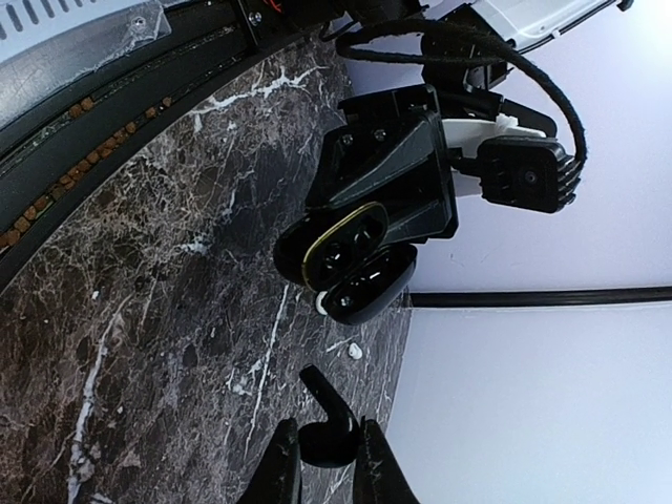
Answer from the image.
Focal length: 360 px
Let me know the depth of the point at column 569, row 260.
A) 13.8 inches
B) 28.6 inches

B)

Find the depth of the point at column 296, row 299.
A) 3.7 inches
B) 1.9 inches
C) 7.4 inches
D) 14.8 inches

D)

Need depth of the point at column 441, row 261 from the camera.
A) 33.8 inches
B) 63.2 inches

A)

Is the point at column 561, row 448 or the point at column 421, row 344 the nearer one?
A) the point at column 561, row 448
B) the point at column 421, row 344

A)

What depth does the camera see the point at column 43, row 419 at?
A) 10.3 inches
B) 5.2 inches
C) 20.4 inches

B)

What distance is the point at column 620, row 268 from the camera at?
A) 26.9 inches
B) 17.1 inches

A)

